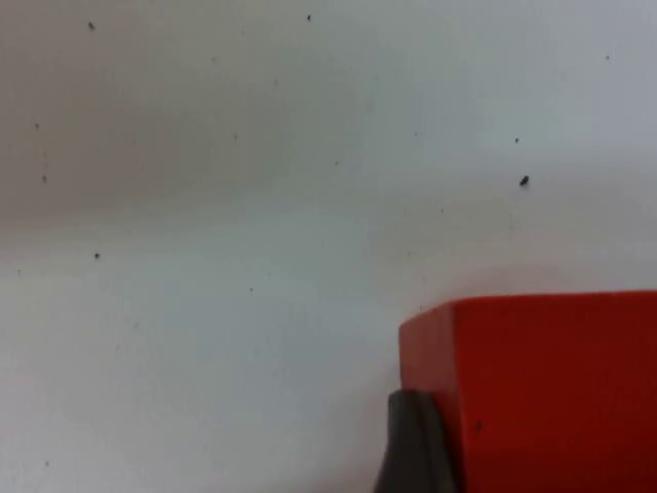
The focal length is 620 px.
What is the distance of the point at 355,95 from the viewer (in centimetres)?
15.2

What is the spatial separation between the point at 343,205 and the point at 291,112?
26 mm

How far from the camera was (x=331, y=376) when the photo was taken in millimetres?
137

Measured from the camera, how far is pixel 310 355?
0.451ft

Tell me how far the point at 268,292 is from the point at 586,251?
0.080m

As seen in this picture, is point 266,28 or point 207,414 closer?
point 207,414

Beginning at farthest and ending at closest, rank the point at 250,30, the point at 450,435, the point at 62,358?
the point at 250,30 > the point at 62,358 > the point at 450,435

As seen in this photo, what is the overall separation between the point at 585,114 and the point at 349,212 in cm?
7.0

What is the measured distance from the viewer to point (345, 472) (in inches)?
5.27

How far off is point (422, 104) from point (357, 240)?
0.039 metres

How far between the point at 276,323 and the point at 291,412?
1.9 cm

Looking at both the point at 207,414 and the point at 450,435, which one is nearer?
the point at 450,435

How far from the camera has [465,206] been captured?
15.2 centimetres

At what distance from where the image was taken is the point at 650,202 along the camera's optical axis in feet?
0.534

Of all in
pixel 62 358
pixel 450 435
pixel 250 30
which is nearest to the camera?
pixel 450 435

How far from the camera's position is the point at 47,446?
124mm

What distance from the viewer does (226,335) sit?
135 mm

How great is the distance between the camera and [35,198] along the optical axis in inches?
5.23

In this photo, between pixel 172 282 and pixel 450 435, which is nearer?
pixel 450 435

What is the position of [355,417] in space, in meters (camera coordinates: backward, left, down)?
(-0.137, -0.006, 0.033)

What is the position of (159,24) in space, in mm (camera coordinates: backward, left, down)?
(-146, 39, -56)

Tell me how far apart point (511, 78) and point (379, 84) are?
36mm

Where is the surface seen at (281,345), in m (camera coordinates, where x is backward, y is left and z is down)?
(-0.137, 0.010, 0.018)
